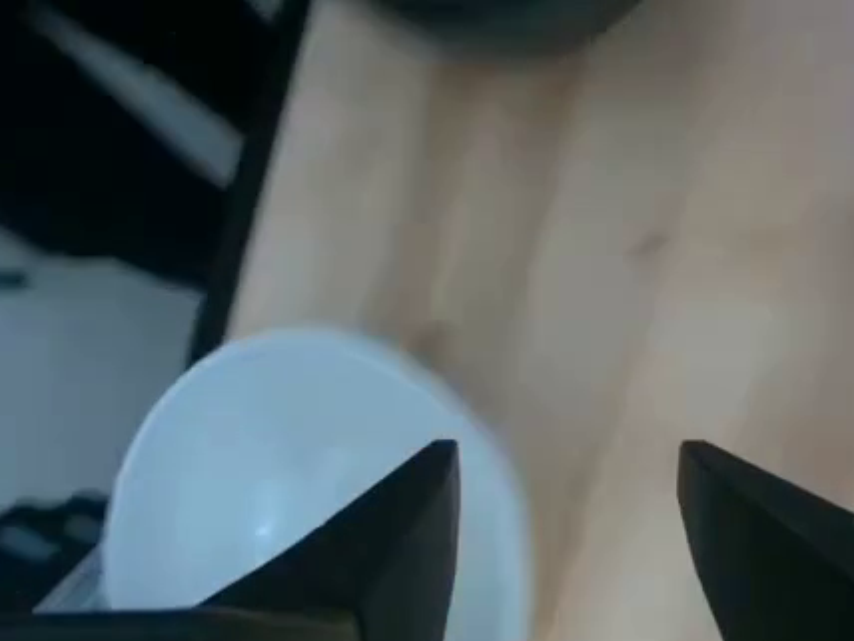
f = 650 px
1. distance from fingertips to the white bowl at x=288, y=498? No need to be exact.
Roughly 21 centimeters.
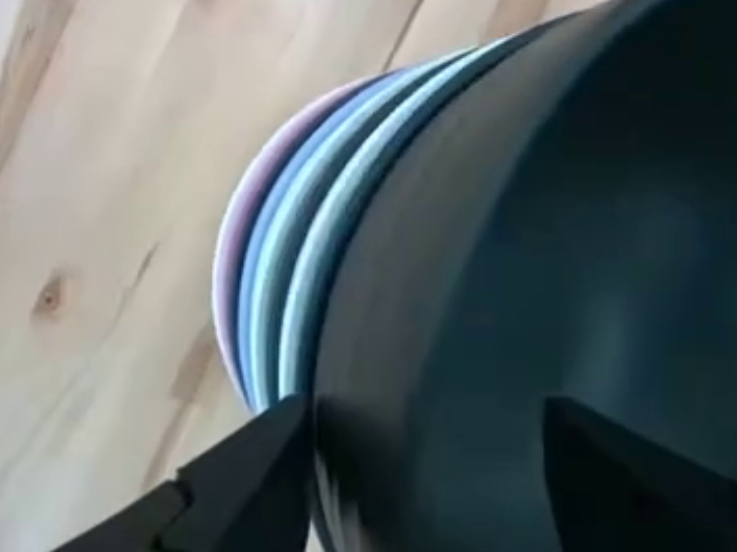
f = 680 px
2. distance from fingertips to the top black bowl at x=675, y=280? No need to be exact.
Roughly 10 centimeters.
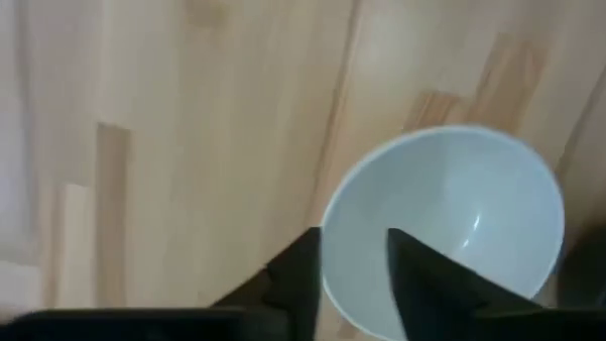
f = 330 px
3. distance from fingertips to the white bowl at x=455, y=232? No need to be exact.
Roughly 18 centimeters.
